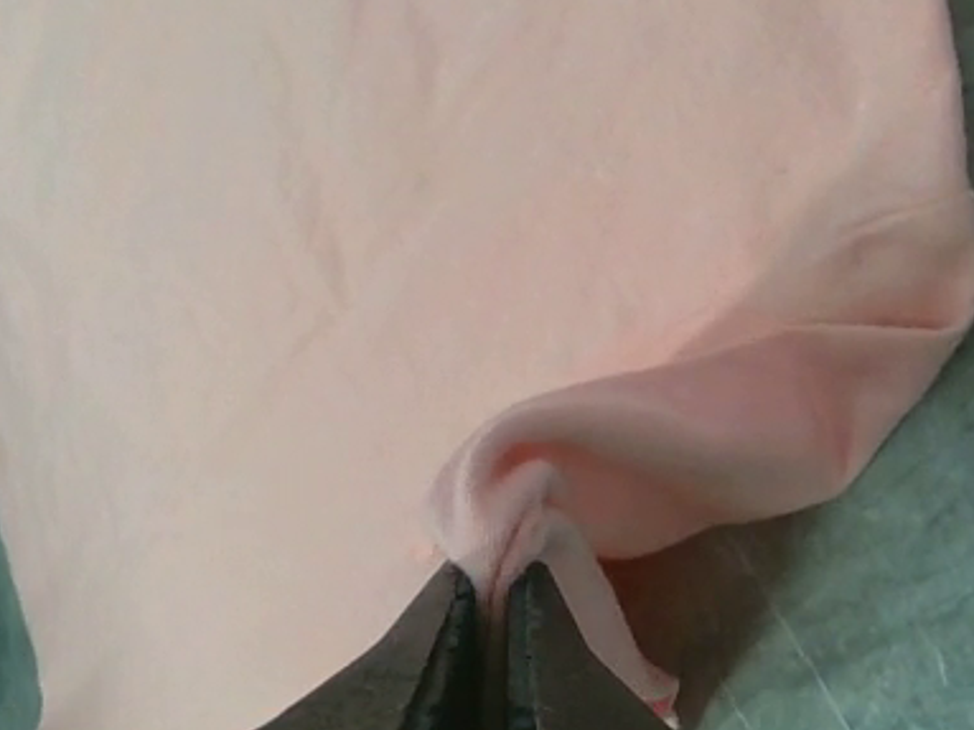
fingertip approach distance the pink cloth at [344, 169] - 171mm.
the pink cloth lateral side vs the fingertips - Left.
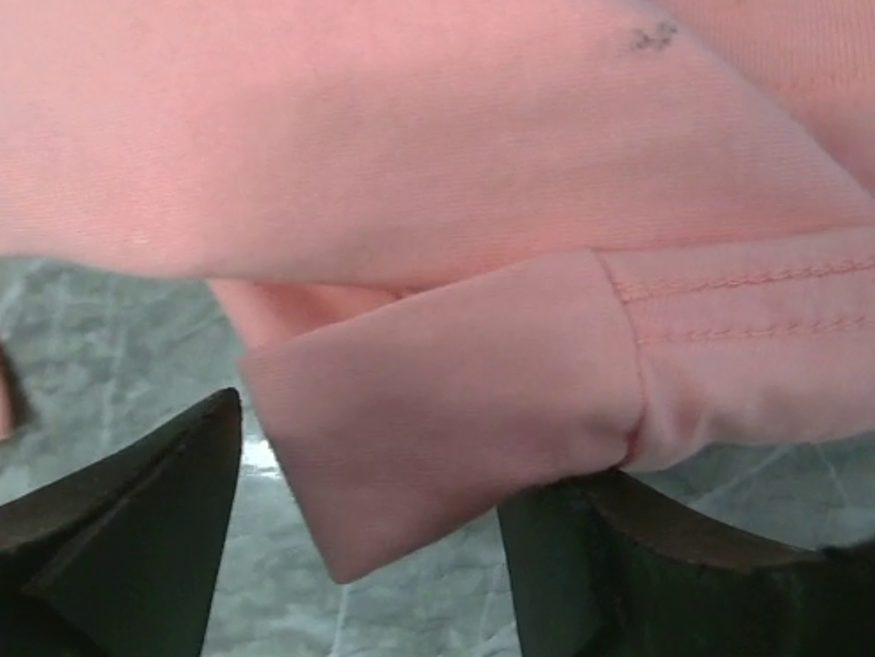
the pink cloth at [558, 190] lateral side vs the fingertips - Right.
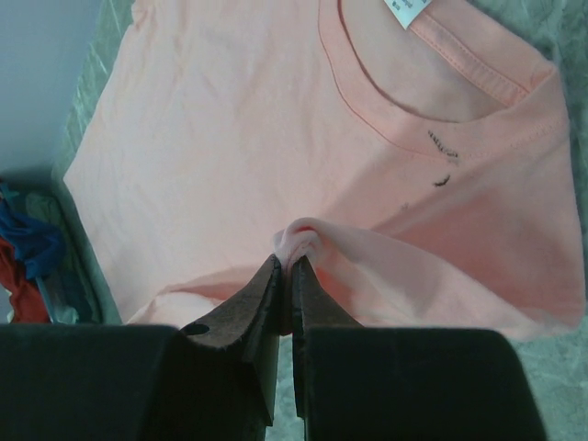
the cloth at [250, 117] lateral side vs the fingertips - Left.
